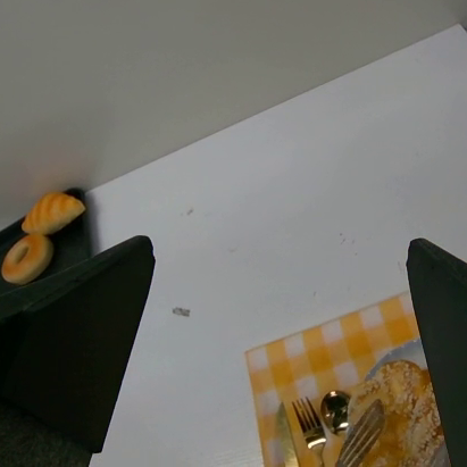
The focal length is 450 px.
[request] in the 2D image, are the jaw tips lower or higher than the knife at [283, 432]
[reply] higher
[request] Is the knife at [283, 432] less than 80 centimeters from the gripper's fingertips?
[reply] yes
